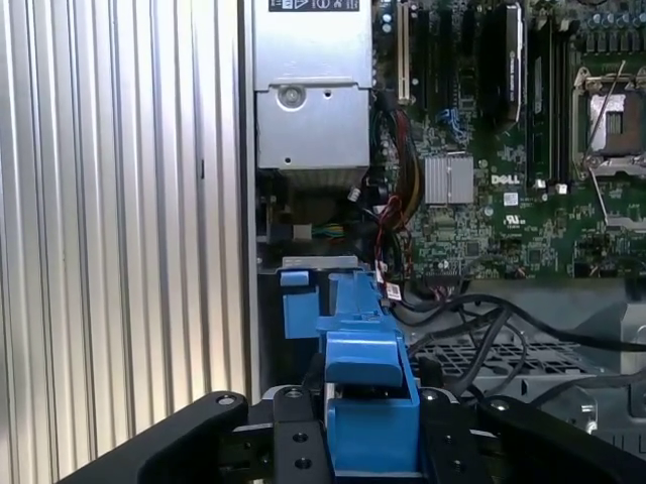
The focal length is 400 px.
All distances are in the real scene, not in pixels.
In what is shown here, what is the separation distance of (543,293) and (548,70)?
20.4 centimetres

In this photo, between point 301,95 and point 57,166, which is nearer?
point 301,95

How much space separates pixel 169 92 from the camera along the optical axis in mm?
379

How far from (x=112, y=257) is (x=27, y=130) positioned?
0.145 meters

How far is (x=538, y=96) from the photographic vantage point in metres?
0.345

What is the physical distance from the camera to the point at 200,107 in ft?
1.249

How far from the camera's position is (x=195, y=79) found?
1.246 feet

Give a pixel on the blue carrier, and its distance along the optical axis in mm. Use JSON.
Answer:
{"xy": [368, 403], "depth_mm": 103}

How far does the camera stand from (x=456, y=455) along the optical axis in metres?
0.084

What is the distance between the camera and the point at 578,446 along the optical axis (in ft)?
0.282

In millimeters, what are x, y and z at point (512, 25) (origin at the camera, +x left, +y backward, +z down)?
(-141, -293, -165)

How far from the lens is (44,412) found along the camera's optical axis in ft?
1.265

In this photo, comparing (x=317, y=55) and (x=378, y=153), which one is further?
(x=378, y=153)

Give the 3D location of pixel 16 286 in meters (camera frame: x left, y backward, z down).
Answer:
(0.295, -0.381, 0.038)

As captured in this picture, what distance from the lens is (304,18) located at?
0.217m

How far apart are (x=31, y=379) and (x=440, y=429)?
43.3 cm

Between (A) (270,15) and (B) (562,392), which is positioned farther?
(B) (562,392)

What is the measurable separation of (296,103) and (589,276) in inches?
12.64
